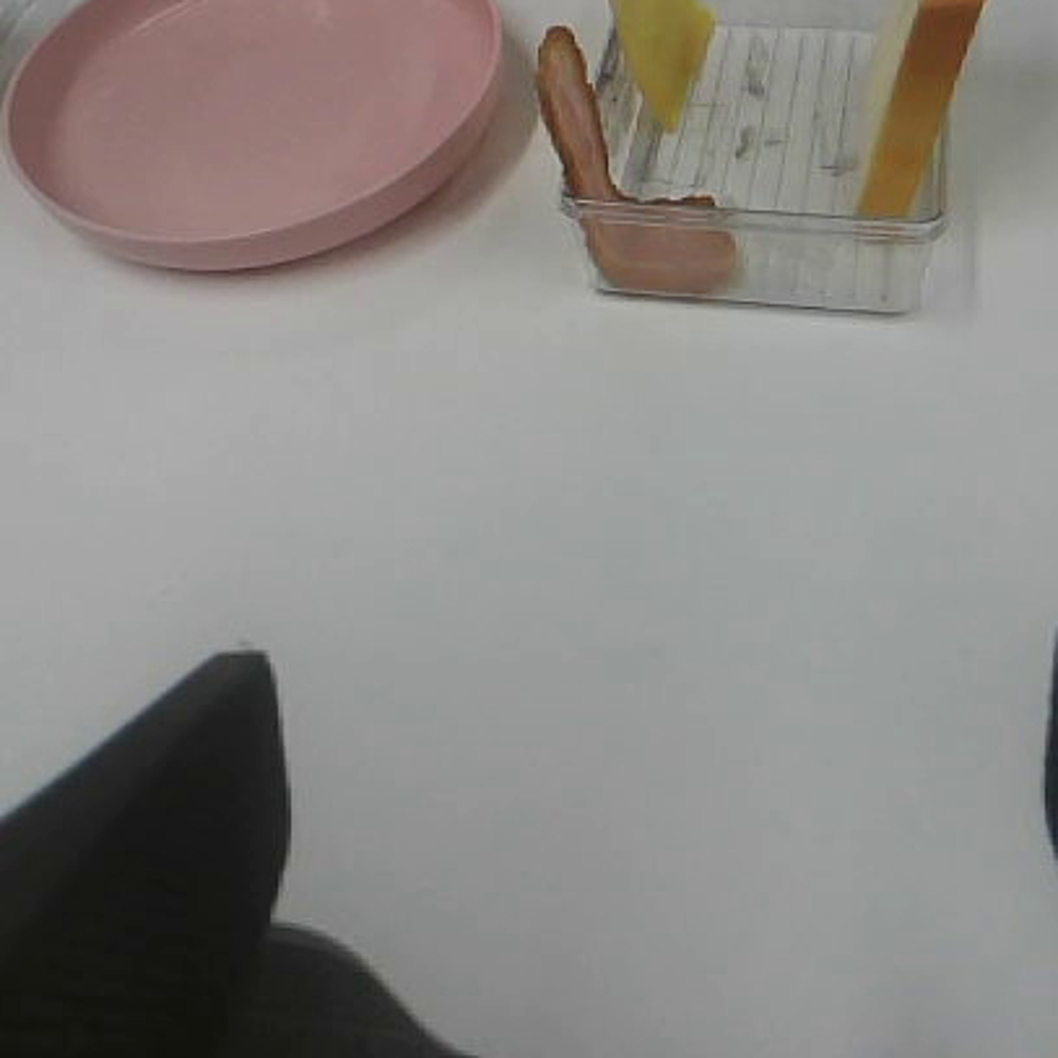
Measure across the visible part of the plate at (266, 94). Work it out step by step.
Real size ≈ 19.9 cm
Edge pixels: (10, 161), (500, 39)
Size in the image = √((500 − 10)² + (161 − 39)²) = 505 px
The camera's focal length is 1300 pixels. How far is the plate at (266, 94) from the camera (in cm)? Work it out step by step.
Depth = focal length × real size ÷ size in the image = 1300 × 19.9 ÷ 505 = 51.2 cm
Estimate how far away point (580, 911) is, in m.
0.340
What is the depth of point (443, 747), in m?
0.372
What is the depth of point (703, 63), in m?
0.571
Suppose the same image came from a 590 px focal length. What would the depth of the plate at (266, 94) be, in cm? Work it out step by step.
Depth = focal length × real size ÷ size in the image = 590 × 19.9 ÷ 505 = 23.2 cm
